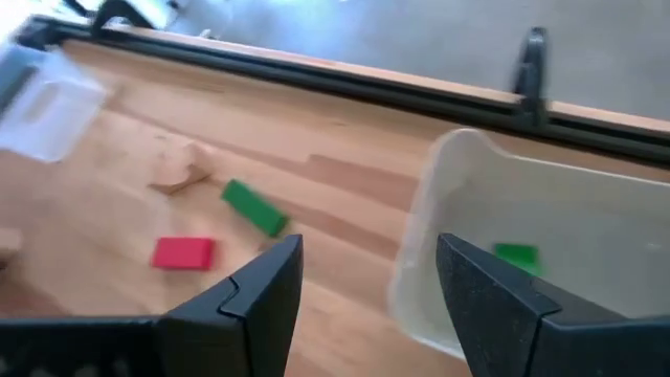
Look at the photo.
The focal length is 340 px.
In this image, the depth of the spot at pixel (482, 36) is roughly 142.3 cm.
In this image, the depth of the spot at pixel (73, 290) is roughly 37.2 cm.
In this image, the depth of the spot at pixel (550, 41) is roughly 133.4 cm.
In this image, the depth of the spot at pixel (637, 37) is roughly 125.5 cm.
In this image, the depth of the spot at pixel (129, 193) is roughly 40.4 cm.
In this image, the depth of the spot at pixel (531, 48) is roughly 28.8 cm.
